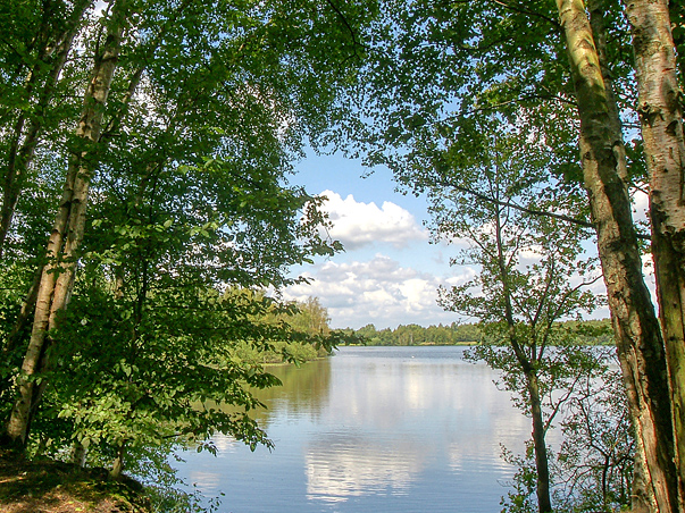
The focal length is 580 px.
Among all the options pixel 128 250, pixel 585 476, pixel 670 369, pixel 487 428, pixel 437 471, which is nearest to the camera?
pixel 670 369

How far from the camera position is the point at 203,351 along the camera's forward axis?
266 inches

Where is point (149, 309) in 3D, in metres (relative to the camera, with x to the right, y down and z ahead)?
(-2.35, 0.64, 6.60)

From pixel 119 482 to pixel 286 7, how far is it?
7.90 metres

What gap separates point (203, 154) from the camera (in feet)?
22.4

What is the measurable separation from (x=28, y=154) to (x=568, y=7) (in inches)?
255

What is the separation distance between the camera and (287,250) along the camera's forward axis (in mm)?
7906

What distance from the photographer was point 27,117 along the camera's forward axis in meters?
7.32

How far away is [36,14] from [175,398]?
6.34 m

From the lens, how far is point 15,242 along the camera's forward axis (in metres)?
8.71

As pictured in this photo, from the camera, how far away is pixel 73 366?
245 inches

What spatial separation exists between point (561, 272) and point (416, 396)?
35.0 meters

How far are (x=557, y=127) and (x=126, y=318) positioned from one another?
7771 mm

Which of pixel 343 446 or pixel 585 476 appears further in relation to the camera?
pixel 343 446

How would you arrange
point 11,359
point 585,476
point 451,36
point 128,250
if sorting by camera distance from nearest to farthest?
point 128,250
point 11,359
point 451,36
point 585,476

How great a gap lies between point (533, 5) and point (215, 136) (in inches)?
190

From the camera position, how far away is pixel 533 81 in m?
9.55

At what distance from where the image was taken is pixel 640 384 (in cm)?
458

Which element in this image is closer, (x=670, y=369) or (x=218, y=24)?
(x=670, y=369)

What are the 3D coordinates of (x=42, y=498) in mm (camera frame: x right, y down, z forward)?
(-2962, 2392, 5220)

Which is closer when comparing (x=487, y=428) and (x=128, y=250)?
(x=128, y=250)

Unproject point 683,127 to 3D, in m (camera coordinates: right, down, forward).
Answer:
(2.12, -0.85, 4.36)

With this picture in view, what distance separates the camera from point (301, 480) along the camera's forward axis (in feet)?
65.1
